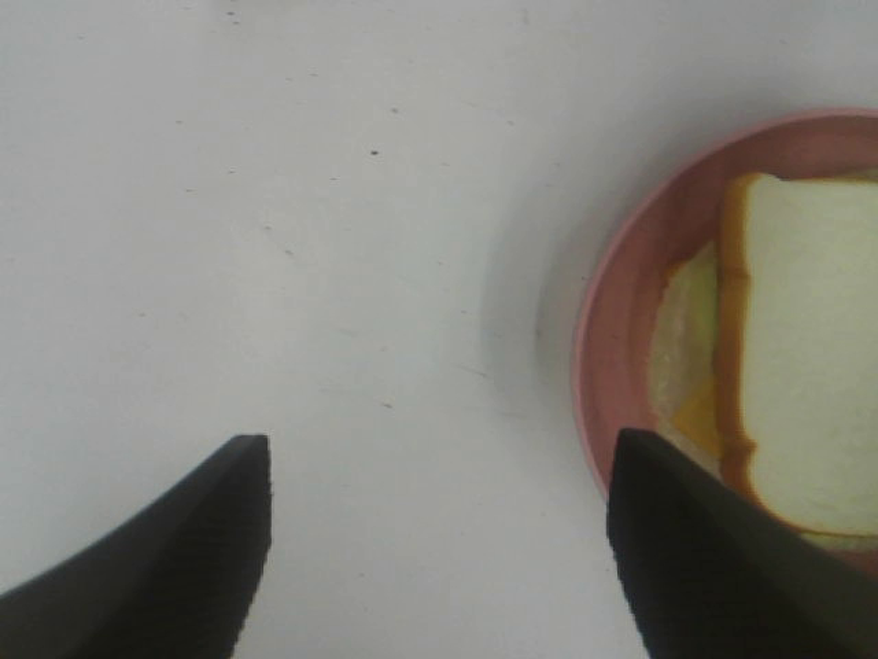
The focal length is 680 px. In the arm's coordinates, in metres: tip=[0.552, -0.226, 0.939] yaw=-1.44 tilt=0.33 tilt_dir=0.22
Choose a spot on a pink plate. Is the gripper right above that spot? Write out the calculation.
Pink plate: pixel (597, 372)
Going straight down, the gripper lands at: (441, 360)
Error right in the picture ≈ 0.066 m
Error up in the picture ≈ -0.003 m
Picture right, in the arm's axes = (cos(yaw), sin(yaw)) = (cos(-1.44), sin(-1.44)) = (0.130, -0.991)
Picture up, in the arm's axes = (-sin(yaw), cos(yaw)) = (0.991, 0.130)
Move = error right × picture right + error up × picture up = 0.066 × (0.130, -0.991) + (-0.003) × (0.991, 0.130) = (0.006, -0.066) m
Goal = tip + move = (0.552, -0.226) + (0.006, -0.066) = (0.558, -0.292) m
Distance to move = √(0.006² + (-0.066)²) = 0.066 m
Lined up (within 0.02 m)? 0.066 ≥ 0.02, so no
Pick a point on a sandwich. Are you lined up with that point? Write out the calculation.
Sandwich: pixel (810, 357)
Going straight down, the gripper lands at: (441, 360)
Error right in the picture ≈ 0.131 m
Error up in the picture ≈ 0.009 m
Picture right, in the arm's axes = (cos(yaw), sin(yaw)) = (cos(-1.44), sin(-1.44)) = (0.130, -0.991)
Picture up, in the arm's axes = (-sin(yaw), cos(yaw)) = (0.991, 0.130)
Move = error right × picture right + error up × picture up = 0.131 × (0.130, -0.991) + 0.009 × (0.991, 0.130) = (0.026, -0.129) m
Goal = tip + move = (0.552, -0.226) + (0.026, -0.129) = (0.578, -0.355) m
Distance to move = √(0.026² + (-0.129)²) = 0.132 m
Lined up (within 0.02 m)? 0.132 ≥ 0.02, so no
